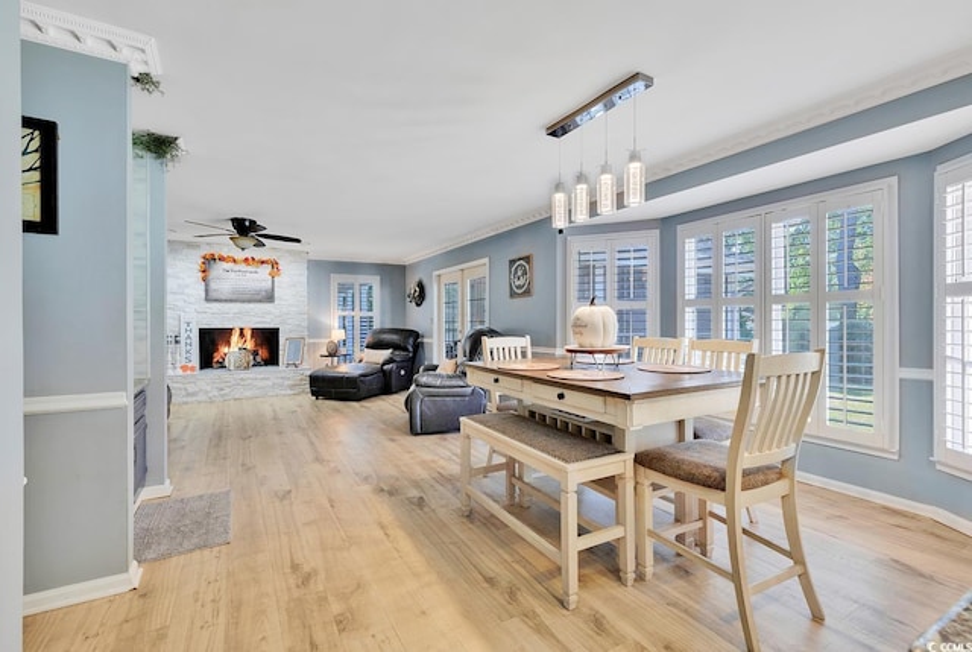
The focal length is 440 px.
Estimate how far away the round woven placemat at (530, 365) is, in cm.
260.9
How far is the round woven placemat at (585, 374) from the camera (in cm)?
218.6
